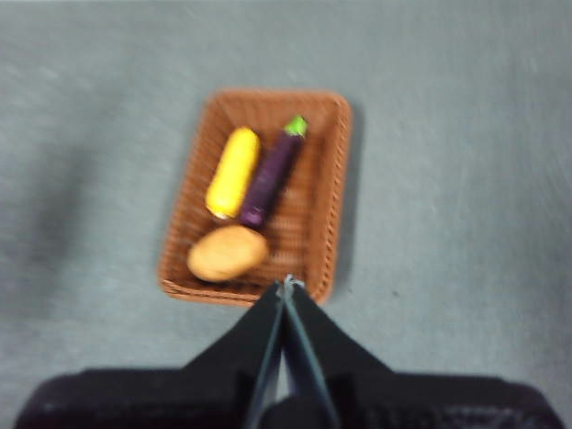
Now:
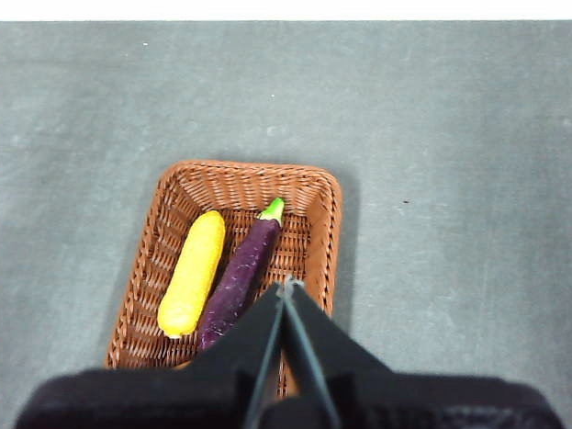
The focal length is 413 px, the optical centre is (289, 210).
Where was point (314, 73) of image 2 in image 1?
[326, 26]
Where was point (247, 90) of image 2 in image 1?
[270, 40]
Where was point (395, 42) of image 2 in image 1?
[394, 2]
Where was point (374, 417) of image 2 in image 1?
on the gripper
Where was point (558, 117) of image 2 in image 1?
[527, 60]
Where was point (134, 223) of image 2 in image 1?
[180, 143]
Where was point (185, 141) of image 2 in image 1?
[219, 81]
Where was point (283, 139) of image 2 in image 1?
[301, 78]
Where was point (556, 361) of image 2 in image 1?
[517, 237]
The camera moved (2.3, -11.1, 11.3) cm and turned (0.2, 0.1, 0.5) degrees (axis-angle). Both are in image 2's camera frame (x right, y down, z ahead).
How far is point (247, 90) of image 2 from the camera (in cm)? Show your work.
Same point in image 1: (270, 40)
Lens distortion: small
With the camera's turn undone = (270, 40) rotated by (-0.2, -0.1, -0.5) degrees = (268, 42)
Shift in y = 42 − 90 = -48 px
Pixels from centre = 42 − 210 = -168 px
Depth = (focal length × move down − pixels from centre × move ahead) / shift = (413 × (-11.1) − (-168) × 11.3) / (-48) = (-4584.3 − (-1898.4)) / (-48) = -2685.9 / (-48) = 56.0 cm
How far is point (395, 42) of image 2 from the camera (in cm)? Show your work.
Same point in image 1: (394, 2)
Lens distortion: small
With the camera's turn undone = (394, 2) rotated by (-0.2, -0.1, -0.5) degrees = (391, 3)
Shift in y = 3 − 42 = -39 px
Pixels from centre = 3 − 210 = -207 px
Depth = (focal length × move down − pixels from centre × move ahead) / shift = (413 × (-11.1) − (-207) × 11.3) / (-39) = (-4584.3 − (-2339.1)) / (-39) = -2245.2 / (-39) = 57.6 cm
